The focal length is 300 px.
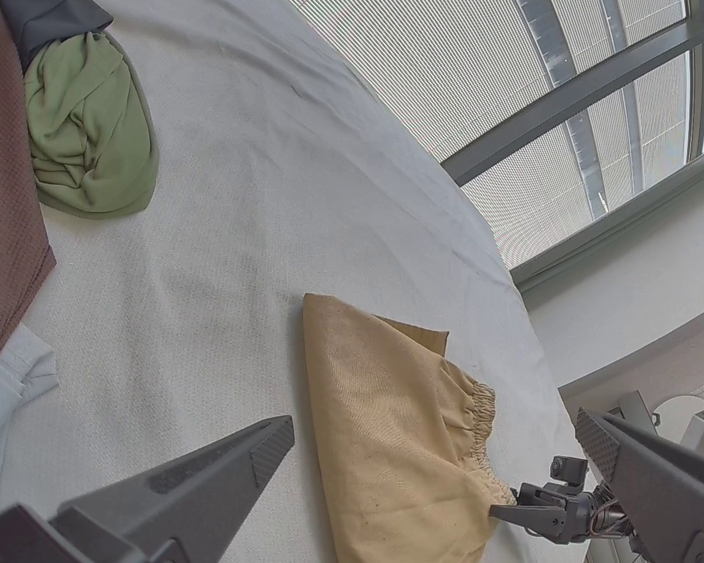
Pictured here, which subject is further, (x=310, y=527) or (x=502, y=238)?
(x=502, y=238)

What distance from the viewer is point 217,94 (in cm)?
29.9

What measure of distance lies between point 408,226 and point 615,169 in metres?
1.69

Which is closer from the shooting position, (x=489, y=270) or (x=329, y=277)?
(x=329, y=277)

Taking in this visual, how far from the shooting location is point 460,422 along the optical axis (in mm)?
296

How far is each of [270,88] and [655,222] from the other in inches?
90.61

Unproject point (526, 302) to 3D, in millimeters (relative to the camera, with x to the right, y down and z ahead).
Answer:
(1211, 162, 1888)

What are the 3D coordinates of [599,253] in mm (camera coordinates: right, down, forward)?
(1640, -178, 1585)

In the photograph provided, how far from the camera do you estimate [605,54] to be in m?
0.86

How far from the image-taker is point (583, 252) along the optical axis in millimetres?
1630

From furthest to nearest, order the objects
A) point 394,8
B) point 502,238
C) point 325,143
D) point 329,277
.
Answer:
point 502,238, point 394,8, point 325,143, point 329,277

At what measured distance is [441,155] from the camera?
137.4 centimetres

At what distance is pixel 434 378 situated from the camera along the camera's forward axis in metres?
0.29

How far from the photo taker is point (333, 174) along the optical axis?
422mm

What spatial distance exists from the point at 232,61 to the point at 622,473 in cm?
50.4

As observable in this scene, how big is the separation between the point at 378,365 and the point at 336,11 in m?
1.15

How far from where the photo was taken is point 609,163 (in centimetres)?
124.3

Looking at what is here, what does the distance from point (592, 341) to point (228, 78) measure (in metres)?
2.13

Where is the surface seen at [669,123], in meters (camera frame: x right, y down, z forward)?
(1.820, -0.959, 1.011)

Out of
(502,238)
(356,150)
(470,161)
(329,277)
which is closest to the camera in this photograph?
(329,277)

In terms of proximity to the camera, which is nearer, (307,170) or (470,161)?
(307,170)

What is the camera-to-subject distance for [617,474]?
0.05m

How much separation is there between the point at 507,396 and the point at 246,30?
796mm
